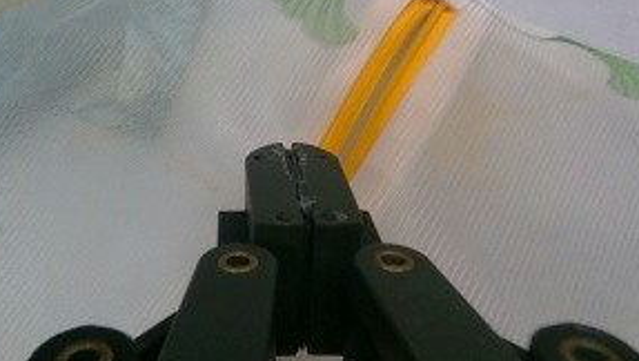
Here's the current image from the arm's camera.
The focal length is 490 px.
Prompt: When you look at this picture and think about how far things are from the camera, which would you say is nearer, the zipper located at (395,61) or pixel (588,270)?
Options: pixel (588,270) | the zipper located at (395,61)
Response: pixel (588,270)

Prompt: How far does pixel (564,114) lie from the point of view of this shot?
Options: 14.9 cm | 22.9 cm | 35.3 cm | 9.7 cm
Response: 14.9 cm

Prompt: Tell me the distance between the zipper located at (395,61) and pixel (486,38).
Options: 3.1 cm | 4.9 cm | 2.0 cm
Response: 3.1 cm

